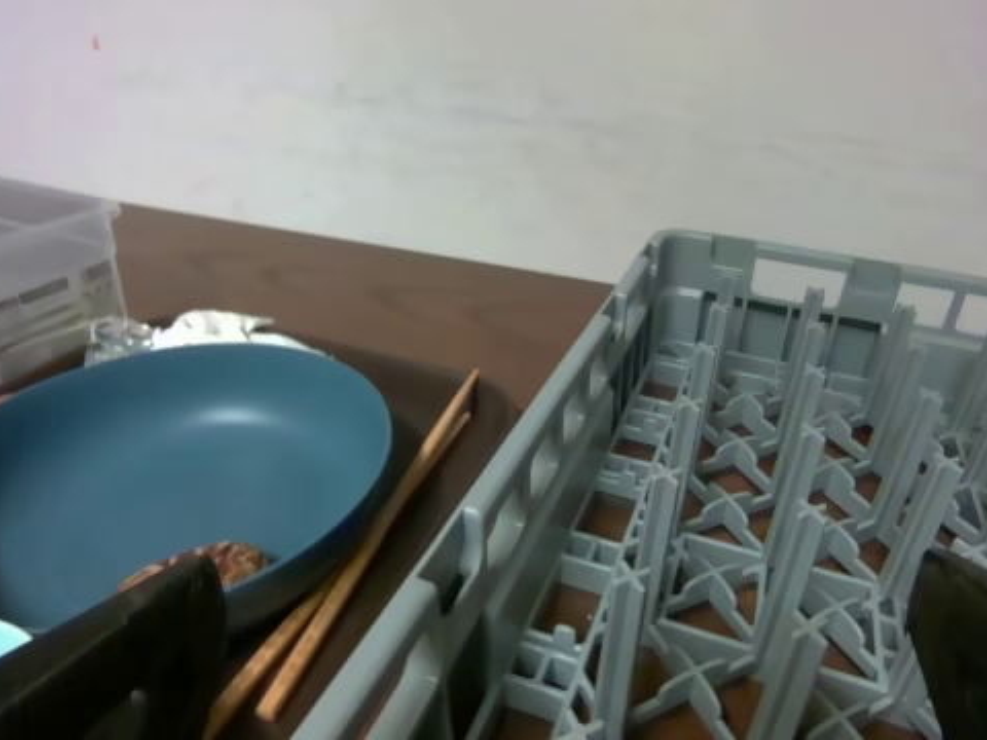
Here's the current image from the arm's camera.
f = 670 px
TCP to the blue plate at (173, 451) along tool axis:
24 cm
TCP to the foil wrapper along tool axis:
34 cm
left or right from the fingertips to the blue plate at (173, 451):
Left
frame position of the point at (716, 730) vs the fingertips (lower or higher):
Lower
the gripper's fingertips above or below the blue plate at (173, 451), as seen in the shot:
Below
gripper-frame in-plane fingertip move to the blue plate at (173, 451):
Left by 22 cm, down by 12 cm
